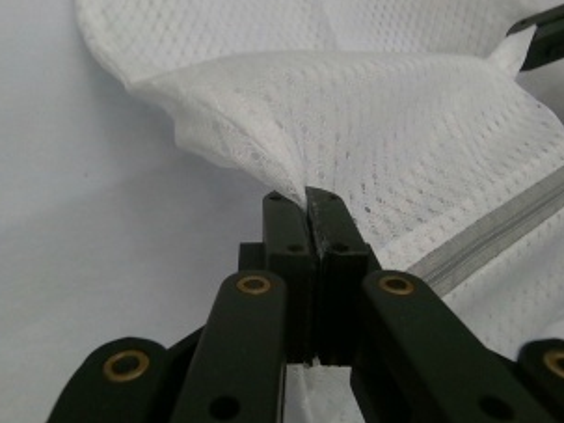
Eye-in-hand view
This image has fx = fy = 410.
1. Which of these two is further from the camera: the spot at pixel (302,21), the spot at pixel (391,323)?
It would be the spot at pixel (302,21).
2. How far into the scene is the spot at pixel (77,60), counting from the camera? [cm] A rough figure will do.
Estimated at 17 cm.
3. What is the distance between the camera and the spot at pixel (161,278)? [cm] A rough figure will do.
Roughly 15 cm from the viewpoint.
4. Depth of the spot at pixel (527,28) from the viewer? [cm] A rough figure will do.
It's 25 cm away.
5. How far does the spot at pixel (237,17) lie from the point of view of this shot? [cm] A rough figure will do.
Estimated at 22 cm.
6. Can you measure the spot at pixel (170,254) to the spot at pixel (161,278)? [cm] A rough figure will do.
Roughly 1 cm.
7. I want to know how far the spot at pixel (170,254) is from the camera. [cm] A rough figure will do.
Depth: 16 cm.
